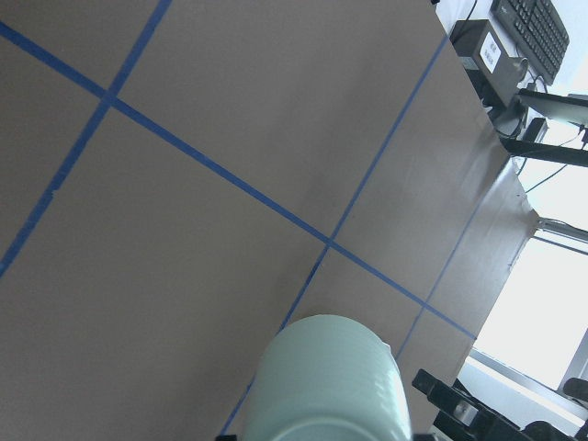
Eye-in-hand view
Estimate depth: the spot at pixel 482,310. 1.200 m
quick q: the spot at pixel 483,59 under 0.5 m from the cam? Nope
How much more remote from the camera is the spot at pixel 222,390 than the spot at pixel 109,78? 0.226 m
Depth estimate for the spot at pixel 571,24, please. 1.214 m
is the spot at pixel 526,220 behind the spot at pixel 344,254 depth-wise Yep
